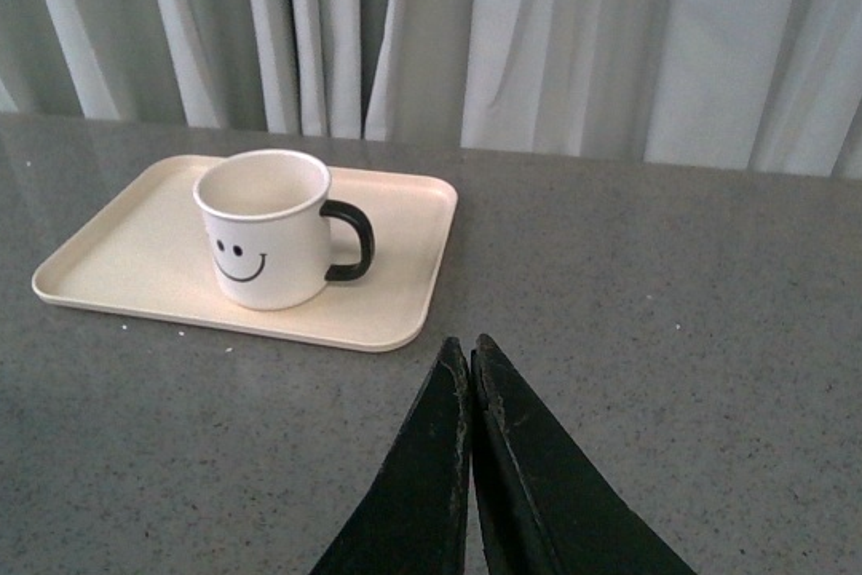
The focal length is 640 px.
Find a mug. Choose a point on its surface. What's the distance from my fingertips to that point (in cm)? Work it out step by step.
Where the fingertips would meet: at (467, 355), depth ~ 10.0 cm
Mug: at (280, 251), depth ~ 43.6 cm
Ahead = object depth - fingertip depth = 43.6 - 10.0 = 33.6 cm
Right of the fingertips ~ -10.2 cm
Down from the fingertips ~ 0.4 cm
Total distance = sqrt(ahead**2 + right**2 + down**2) = sqrt(33.6**2 + (-10.2)**2 + 0.4**2) = 35.1 cm
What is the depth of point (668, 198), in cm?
61.2
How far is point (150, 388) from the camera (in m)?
0.409
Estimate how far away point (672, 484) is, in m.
0.347
